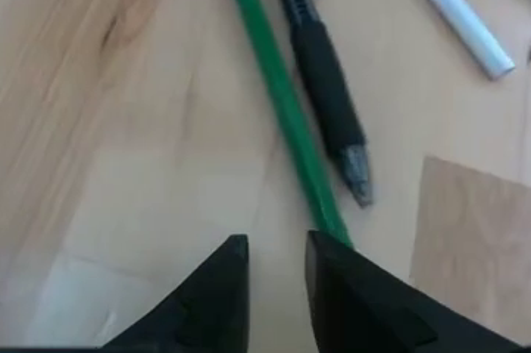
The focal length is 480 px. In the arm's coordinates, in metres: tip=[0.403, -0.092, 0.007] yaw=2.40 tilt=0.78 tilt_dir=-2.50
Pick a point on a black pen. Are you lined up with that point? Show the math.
Black pen: pixel (325, 109)
Going straight down, the gripper lands at: (262, 266)
Gap right in the image ≈ 0.017 m
Gap up in the image ≈ 0.043 m
Image right, in the arm's axes = (cos(yaw), sin(yaw)) = (cos(2.40), sin(2.40)) = (-0.737, 0.675)
Image up, in the arm's axes = (-sin(yaw), cos(yaw)) = (-0.675, -0.737)
Move = gap right * image right + gap up * image up = 0.017 * (-0.737, 0.675) + 0.043 * (-0.675, -0.737) = (-0.042, -0.020) m
New position = tip + move = (0.403, -0.092) + (-0.042, -0.020) = (0.361, -0.112) m
Length of the move = sqrt((-0.042)^2 + (-0.020)^2) = 0.047 m
Lined up (within 0.02 m)? 0.047 >= 0.02, so no
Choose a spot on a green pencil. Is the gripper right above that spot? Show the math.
Green pencil: pixel (293, 122)
Going straight down, the gripper lands at: (262, 266)
Gap right in the image ≈ 0.008 m
Gap up in the image ≈ 0.040 m
Image right, in the arm's axes = (cos(yaw), sin(yaw)) = (cos(2.40), sin(2.40)) = (-0.737, 0.675)
Image up, in the arm's axes = (-sin(yaw), cos(yaw)) = (-0.675, -0.737)
Move = gap right * image right + gap up * image up = 0.008 * (-0.737, 0.675) + 0.040 * (-0.675, -0.737) = (-0.033, -0.024) m
New position = tip + move = (0.403, -0.092) + (-0.033, -0.024) = (0.370, -0.116) m
Length of the move = sqrt((-0.033)^2 + (-0.024)^2) = 0.041 m
Lined up (within 0.02 m)? 0.041 >= 0.02, so no
